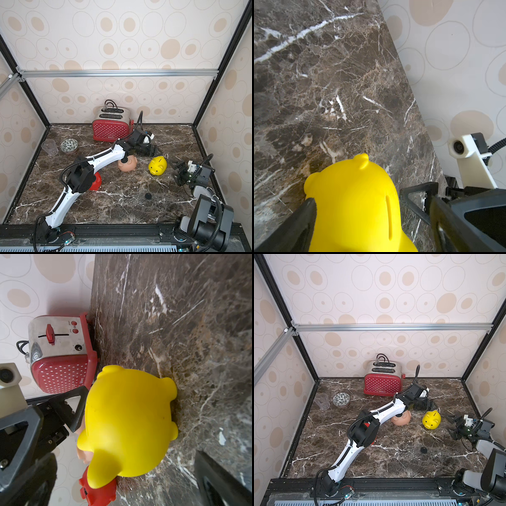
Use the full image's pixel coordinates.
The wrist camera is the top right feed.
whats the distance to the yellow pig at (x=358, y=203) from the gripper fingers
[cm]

3.0 centimeters

